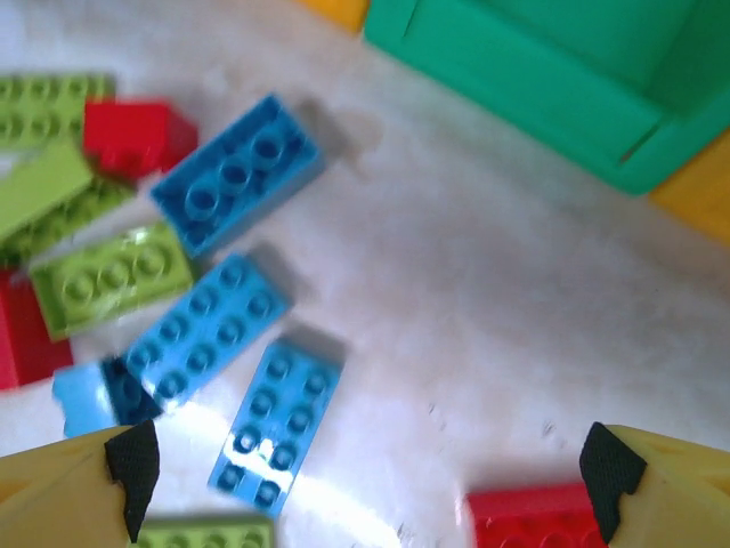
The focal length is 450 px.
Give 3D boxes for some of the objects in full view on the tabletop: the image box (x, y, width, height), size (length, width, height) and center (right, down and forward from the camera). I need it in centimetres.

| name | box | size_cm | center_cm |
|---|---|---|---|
| red toy brick | [83, 99, 115, 80] | [3.4, 2.5, 3.2] | [-8.8, -5.1, 18.2] |
| blue toy brick | [152, 95, 172, 162] | [6.4, 3.5, 2.3] | [-5.0, -3.8, 18.5] |

